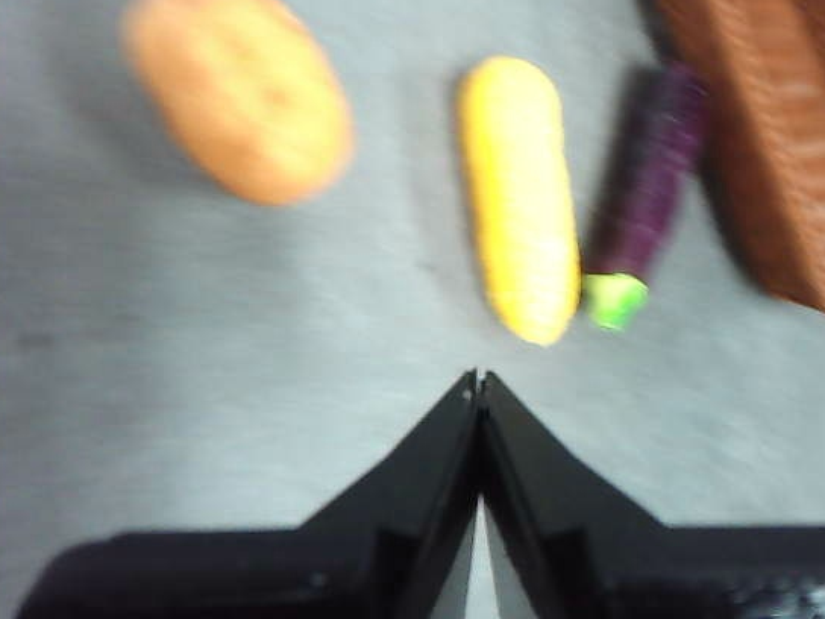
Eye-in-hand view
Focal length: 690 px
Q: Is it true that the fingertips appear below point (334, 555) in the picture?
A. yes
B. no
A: B
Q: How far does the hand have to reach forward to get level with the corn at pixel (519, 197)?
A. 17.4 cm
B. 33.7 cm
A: A
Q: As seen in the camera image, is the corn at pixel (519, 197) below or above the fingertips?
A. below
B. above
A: B
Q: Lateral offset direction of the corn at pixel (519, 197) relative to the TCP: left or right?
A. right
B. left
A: A
